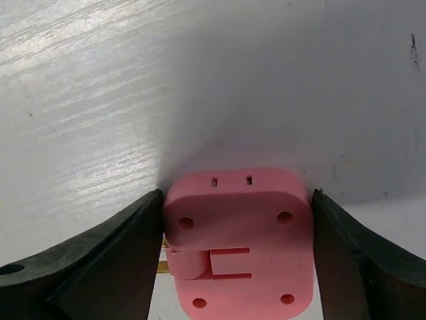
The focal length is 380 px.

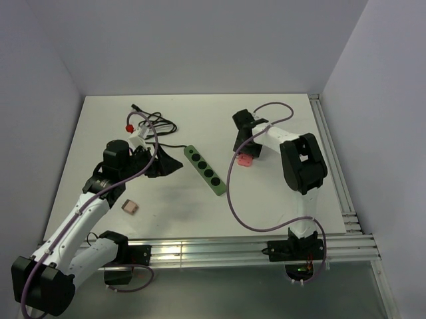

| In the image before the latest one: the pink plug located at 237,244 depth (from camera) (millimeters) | 140 |
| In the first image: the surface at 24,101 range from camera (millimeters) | 141 |
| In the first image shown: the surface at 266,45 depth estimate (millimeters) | 123 |
